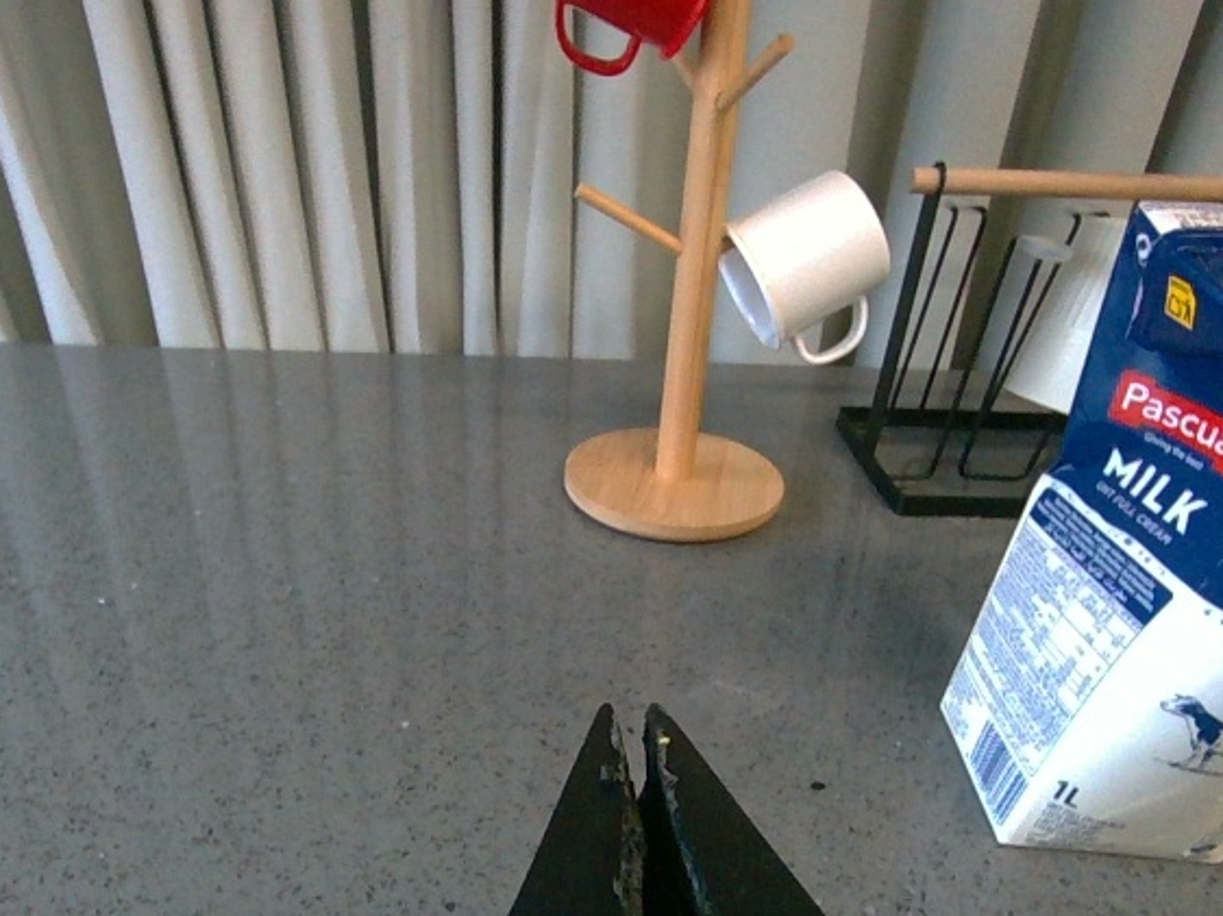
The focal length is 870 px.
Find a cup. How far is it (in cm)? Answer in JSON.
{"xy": [808, 255], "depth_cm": 42.6}
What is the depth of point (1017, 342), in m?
0.486
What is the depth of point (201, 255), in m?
0.686
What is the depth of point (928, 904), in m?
0.276
